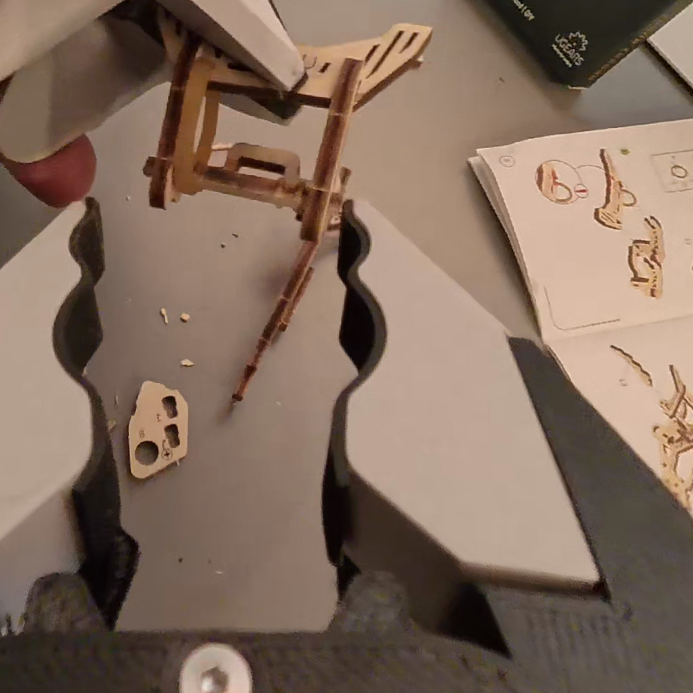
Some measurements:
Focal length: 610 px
How far back from the lens is point [506, 125]?

approx. 12 inches

Estimate the camera's range to point [456, 662].

approx. 2 inches

How far back from the lens is point [639, 189]?

approx. 11 inches

I wonder if point [245, 178] is further away from the camera than point [308, 135]. True or false?

false

does point [621, 90] sit closer to the lens than point [136, 193] does
True or false?

false

I'm wondering how far point [456, 662] is from point [639, 189].

approx. 11 inches

